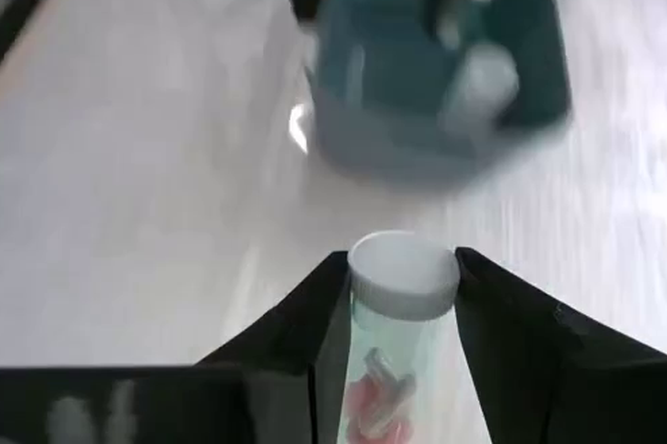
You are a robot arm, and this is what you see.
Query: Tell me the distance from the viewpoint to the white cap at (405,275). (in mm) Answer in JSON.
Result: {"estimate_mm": 92}
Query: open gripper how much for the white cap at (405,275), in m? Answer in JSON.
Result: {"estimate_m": 0.023}
